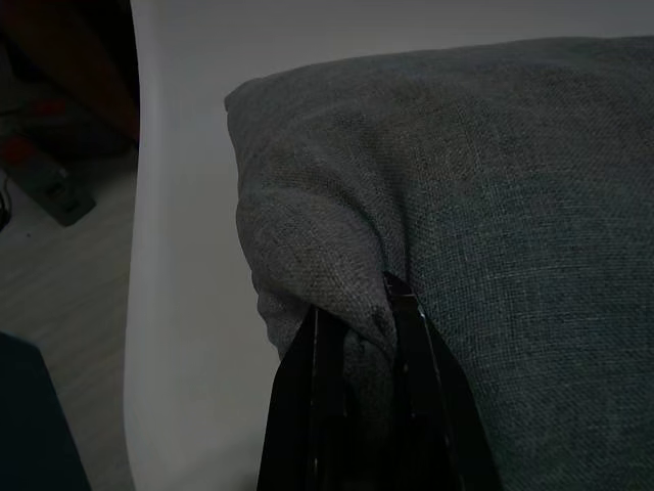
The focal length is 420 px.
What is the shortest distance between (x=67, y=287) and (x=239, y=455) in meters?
0.738

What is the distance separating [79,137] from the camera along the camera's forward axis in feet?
2.888

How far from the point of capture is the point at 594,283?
3.85 inches

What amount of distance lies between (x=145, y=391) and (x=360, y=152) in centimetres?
18.1

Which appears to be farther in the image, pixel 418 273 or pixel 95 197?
pixel 95 197

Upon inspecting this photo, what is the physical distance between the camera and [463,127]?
0.404 ft

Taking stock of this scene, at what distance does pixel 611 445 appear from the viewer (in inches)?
3.40

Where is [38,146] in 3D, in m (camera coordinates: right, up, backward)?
(-0.611, 0.207, -0.869)

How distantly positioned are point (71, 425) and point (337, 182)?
0.726 meters

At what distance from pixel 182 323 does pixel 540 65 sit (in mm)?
213

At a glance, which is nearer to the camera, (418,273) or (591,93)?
(418,273)

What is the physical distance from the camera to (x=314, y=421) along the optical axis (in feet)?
0.222

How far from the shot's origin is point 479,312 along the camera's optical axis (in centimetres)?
9.8

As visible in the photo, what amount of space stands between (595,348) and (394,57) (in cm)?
13.5

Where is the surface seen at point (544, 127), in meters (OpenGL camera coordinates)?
(0.061, 0.035, -0.122)

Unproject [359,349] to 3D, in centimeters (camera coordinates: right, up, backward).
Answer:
(0.5, -2.0, -8.1)

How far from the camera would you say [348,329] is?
0.273 ft

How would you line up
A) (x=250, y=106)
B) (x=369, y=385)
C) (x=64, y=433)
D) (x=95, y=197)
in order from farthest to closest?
(x=95, y=197), (x=64, y=433), (x=250, y=106), (x=369, y=385)

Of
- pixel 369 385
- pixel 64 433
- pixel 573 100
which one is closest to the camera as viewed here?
pixel 369 385

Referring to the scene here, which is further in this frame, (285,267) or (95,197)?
(95,197)

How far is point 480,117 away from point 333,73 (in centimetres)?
7.2

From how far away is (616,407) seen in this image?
88 millimetres

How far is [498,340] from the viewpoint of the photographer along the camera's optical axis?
9.5 cm
